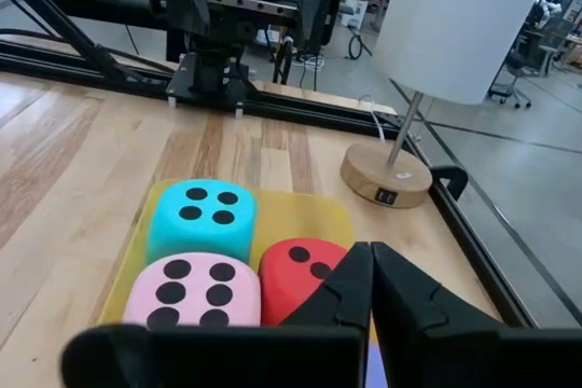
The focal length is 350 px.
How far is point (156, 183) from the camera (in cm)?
41.3
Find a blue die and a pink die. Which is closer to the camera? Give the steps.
Blue die: at (205, 211), depth ≈ 28.3 cm
Pink die: at (196, 289), depth ≈ 22.5 cm
Comparison: 22.5 < 28.3
Answer: pink die
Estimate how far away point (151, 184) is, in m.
0.411
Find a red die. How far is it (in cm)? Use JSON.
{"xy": [299, 262], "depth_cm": 26.7}
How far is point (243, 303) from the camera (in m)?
0.226
